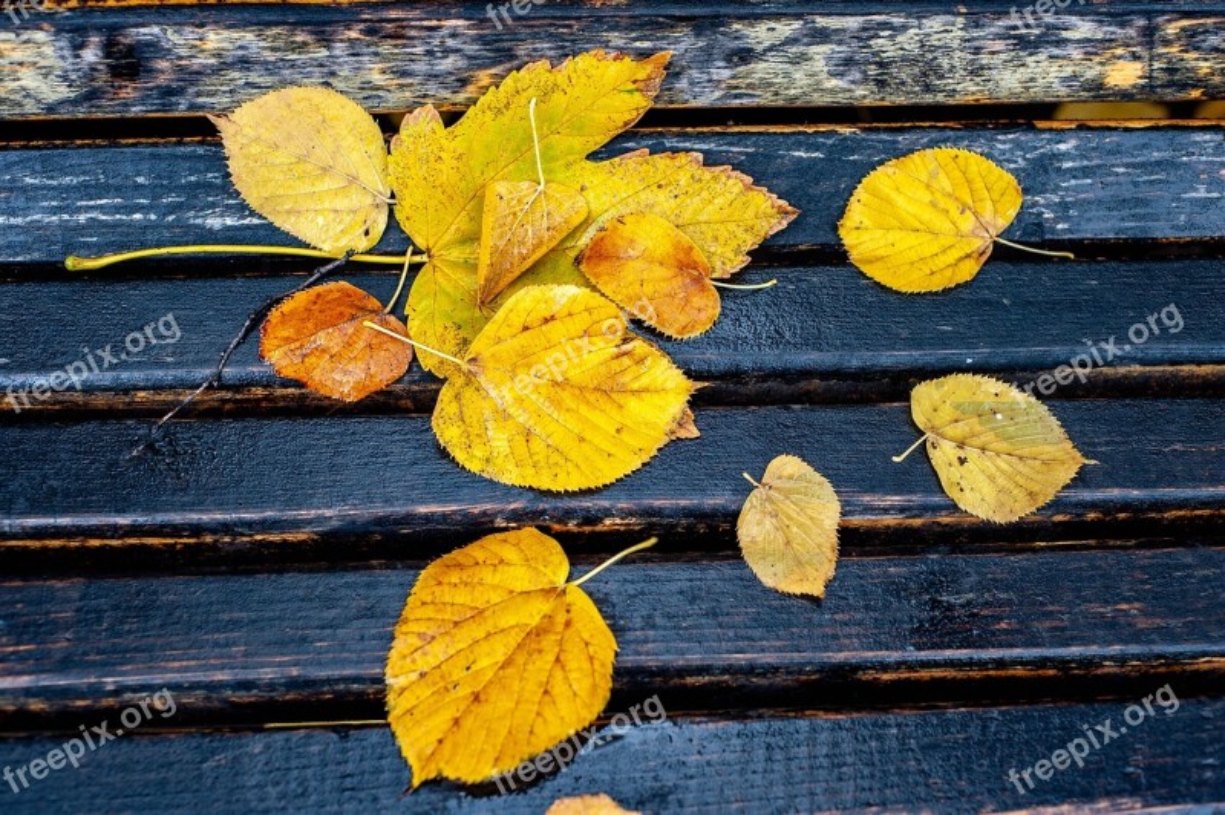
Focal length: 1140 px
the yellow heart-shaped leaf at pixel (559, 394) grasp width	0.063 m.
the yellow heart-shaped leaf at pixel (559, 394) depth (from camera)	0.352 m.
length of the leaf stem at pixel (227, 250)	0.117 m.
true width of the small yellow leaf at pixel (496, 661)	0.064 m.
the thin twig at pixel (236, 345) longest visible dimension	0.097 m.
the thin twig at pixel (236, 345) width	0.003 m.
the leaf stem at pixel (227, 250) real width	0.003 m.
